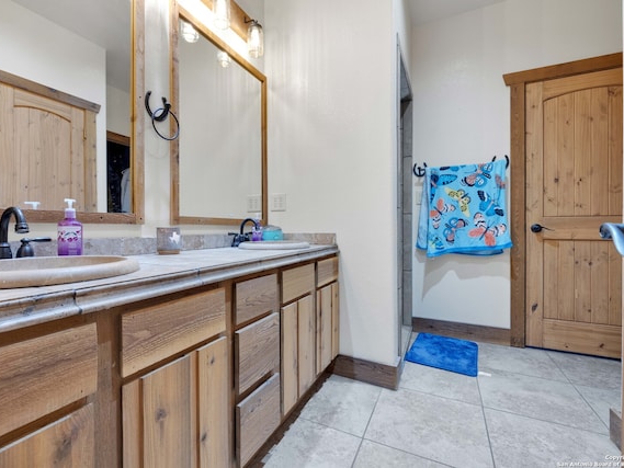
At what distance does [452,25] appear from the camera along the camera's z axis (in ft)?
8.59

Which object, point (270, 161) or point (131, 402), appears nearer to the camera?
point (131, 402)

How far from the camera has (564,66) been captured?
2.31 m

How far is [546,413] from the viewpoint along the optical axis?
1.57 m

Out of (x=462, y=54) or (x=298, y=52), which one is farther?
(x=462, y=54)

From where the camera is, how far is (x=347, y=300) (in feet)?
6.24

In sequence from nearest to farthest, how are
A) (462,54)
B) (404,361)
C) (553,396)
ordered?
(553,396), (404,361), (462,54)

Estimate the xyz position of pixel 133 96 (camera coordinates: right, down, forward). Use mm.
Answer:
(-754, -576, 1239)

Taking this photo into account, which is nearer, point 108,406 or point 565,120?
point 108,406

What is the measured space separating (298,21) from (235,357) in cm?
208

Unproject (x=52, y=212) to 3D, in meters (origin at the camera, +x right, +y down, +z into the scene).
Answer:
(-0.88, -0.07, 0.99)

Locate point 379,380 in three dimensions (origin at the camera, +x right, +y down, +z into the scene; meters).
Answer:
(0.40, 0.88, 1.82)

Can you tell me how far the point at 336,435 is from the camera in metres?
1.39

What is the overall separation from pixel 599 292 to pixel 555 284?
25cm

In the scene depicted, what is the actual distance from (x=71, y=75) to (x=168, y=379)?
3.66 ft

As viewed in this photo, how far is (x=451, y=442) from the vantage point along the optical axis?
4.44ft

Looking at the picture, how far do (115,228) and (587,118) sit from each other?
123 inches

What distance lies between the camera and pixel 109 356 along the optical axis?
0.63m

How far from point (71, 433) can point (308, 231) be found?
155 centimetres

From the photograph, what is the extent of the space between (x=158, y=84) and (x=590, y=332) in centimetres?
320

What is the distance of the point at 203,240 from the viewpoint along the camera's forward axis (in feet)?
5.21

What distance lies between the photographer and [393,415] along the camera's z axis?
1535 millimetres

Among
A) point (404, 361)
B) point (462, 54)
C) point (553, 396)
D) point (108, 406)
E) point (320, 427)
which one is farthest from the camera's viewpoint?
point (462, 54)
